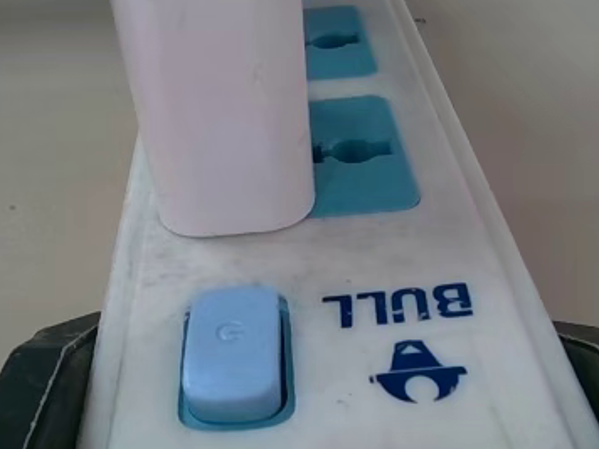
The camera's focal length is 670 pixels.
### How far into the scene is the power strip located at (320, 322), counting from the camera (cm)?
7.9 centimeters.

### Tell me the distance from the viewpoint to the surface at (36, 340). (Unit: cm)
7.9 centimeters.

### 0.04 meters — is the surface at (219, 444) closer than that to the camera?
No.

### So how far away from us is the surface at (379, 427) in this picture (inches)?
2.7 inches.

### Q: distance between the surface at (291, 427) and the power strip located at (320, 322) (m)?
0.015 meters.

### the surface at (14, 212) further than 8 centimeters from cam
Yes.

